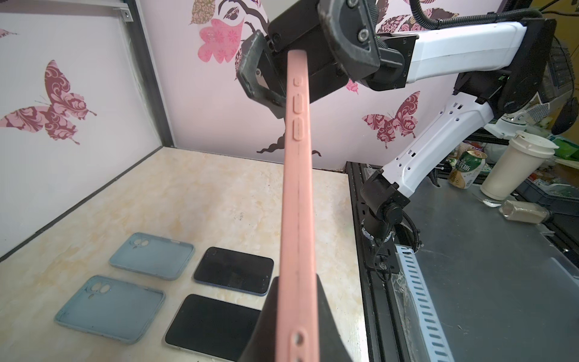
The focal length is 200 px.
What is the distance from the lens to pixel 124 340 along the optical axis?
308mm

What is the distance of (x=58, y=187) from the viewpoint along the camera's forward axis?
0.509 m

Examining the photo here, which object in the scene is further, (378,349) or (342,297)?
(342,297)

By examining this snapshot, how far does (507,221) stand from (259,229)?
0.687 meters

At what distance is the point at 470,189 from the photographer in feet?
2.203

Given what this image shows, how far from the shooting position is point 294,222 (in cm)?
6.2

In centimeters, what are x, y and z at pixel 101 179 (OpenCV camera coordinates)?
(-57.5, 2.2, 60.6)

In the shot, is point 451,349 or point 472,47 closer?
point 472,47

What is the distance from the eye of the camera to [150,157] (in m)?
0.714

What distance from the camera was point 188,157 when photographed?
729 millimetres

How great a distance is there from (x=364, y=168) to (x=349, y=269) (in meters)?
0.395

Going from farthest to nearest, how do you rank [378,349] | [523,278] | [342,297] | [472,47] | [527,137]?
[527,137] > [523,278] > [342,297] > [378,349] > [472,47]

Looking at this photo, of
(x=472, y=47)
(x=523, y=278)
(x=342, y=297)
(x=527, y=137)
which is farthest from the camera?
(x=527, y=137)

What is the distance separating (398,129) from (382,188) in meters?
0.357

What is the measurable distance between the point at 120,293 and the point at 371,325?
44.6 centimetres

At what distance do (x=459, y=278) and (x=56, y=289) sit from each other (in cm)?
77.2

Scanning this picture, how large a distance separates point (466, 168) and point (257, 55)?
75.8cm

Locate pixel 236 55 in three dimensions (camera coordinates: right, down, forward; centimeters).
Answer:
(-17.8, -34.7, 63.9)

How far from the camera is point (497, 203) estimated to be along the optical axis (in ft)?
2.004

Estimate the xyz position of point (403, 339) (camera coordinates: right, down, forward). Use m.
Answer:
(0.182, 0.258, 0.332)

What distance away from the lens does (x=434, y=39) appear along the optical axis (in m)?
0.249

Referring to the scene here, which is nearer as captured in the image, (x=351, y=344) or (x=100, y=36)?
(x=351, y=344)

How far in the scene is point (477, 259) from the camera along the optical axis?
46.0 centimetres
